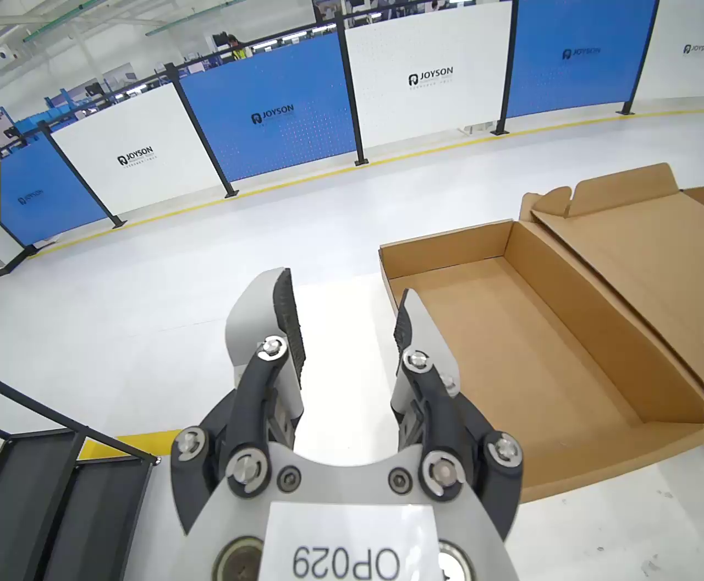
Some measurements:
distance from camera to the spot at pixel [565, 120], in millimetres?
I'd say 2447 millimetres.
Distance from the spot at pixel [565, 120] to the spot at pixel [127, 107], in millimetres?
Looks like 4037 millimetres.
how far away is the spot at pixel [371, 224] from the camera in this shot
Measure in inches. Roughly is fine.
About 72 inches.
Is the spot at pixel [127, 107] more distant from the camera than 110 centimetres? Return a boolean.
True
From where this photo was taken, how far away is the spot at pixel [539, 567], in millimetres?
The spot at pixel [539, 567] sits about 182 millimetres away.
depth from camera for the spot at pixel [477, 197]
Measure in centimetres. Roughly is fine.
180 centimetres, roughly.
